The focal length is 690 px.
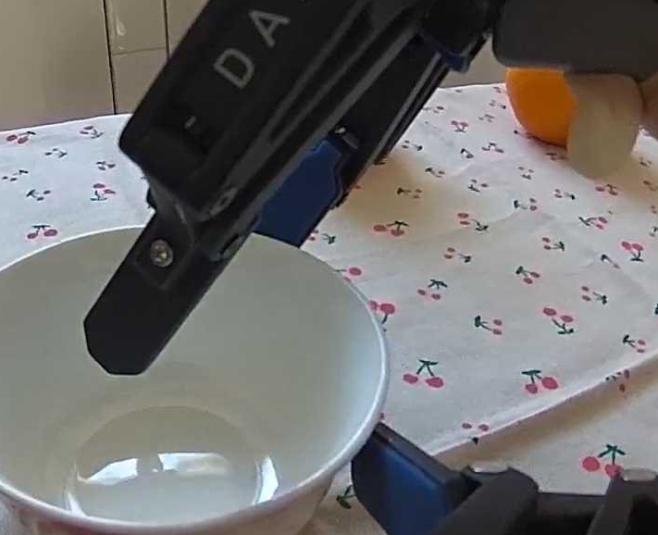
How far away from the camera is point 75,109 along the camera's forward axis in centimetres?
95.2

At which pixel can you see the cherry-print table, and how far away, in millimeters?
[582, 310], 279 millimeters

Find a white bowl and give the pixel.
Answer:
[156,375]

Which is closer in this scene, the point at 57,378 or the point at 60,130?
the point at 57,378

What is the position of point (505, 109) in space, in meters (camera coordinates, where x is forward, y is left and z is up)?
(0.471, -0.129, 0.109)

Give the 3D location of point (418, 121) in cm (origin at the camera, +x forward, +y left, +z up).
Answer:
(42.8, -5.9, 9.0)

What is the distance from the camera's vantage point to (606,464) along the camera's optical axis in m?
0.21

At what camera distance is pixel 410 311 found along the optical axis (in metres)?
0.27

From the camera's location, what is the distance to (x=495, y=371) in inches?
9.55

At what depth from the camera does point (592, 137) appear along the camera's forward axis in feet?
0.45

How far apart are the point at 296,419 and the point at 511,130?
32.2 cm

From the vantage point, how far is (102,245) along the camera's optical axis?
0.18 meters

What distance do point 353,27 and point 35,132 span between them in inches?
13.28

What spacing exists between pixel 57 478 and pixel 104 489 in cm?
1.2

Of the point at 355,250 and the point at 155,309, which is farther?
the point at 355,250

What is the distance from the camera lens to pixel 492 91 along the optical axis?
502mm

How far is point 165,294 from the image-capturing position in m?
0.13

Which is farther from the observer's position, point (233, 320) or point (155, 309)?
point (233, 320)
